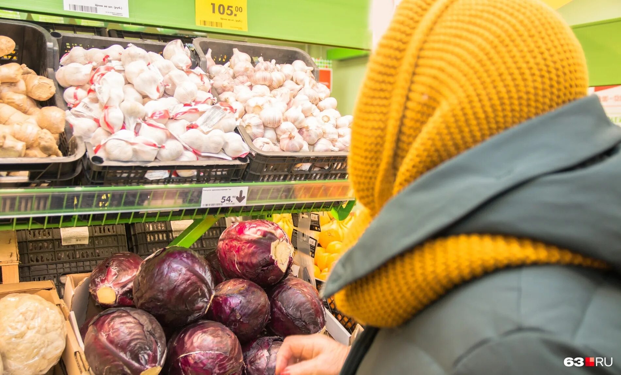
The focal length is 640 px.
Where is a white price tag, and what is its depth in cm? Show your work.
Pixel: (224, 197)
Edges: (200, 198), (247, 195)
Span in pixels = sqrt((247 - 200)**2 + (198 - 195)**2) = 47 px
Actual span ~ 9.6 cm
Depth = focal length * actual span / span in pixels = 640 * 9.6 / 47 = 130.7 cm
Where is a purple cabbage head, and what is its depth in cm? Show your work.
Pixel: (174, 286)
Edges: (133, 285), (213, 287)
Span in pixels = sqrt((213 - 133)**2 + (287 - 285)**2) = 80 px
Actual span ~ 16.8 cm
Depth = focal length * actual span / span in pixels = 640 * 16.8 / 80 = 134.4 cm
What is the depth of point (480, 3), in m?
0.82
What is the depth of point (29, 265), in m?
1.66
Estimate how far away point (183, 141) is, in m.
1.41
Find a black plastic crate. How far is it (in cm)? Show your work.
Pixel: (252, 50)
Edges: (195, 46), (314, 61)
Span in pixels = sqrt((314 - 195)**2 + (61 - 46)**2) = 120 px
Actual span ~ 36.6 cm
Depth = focal length * actual span / span in pixels = 640 * 36.6 / 120 = 195.2 cm
